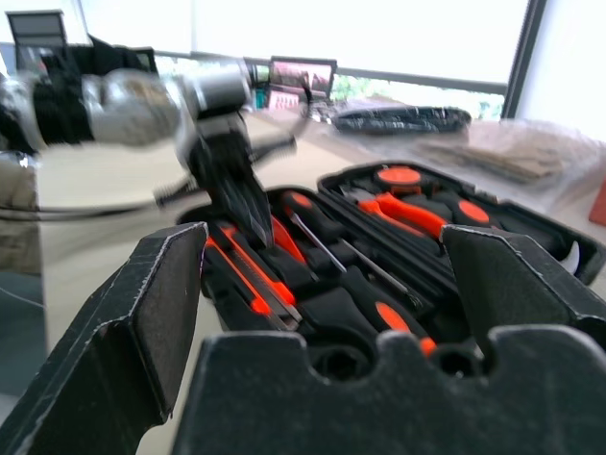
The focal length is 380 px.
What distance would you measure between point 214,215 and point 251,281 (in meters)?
0.112

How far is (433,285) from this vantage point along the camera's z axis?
0.889 ft

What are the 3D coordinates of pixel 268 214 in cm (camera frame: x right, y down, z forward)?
(-2.6, -1.0, 29.7)

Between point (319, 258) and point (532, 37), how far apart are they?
90.3 centimetres

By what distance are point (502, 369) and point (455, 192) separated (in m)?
0.380

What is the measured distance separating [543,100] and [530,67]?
85mm

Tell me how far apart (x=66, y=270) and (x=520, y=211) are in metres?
0.410

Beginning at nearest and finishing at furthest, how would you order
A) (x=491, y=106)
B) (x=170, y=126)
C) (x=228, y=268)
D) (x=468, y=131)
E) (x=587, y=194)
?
(x=228, y=268) → (x=170, y=126) → (x=587, y=194) → (x=468, y=131) → (x=491, y=106)

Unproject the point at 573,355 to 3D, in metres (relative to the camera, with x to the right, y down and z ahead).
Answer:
(0.033, 0.015, 0.046)

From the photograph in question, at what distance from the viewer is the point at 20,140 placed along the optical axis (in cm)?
30.9

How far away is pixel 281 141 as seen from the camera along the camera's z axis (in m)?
0.345

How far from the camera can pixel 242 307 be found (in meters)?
0.248

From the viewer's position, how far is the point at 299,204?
36.5 centimetres

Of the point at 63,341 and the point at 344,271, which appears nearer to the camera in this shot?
the point at 63,341

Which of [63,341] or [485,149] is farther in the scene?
[485,149]

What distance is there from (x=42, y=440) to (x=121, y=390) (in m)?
0.014

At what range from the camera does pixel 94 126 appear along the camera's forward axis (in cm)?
32.5

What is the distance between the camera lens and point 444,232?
10.5cm

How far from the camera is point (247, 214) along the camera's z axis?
0.291 meters

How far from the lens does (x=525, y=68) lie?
2.984 ft

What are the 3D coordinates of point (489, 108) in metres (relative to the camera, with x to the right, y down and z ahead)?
(0.498, -0.318, 1.013)

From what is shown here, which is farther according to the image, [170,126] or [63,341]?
[170,126]

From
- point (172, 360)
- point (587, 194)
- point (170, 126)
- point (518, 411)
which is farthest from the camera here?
point (587, 194)
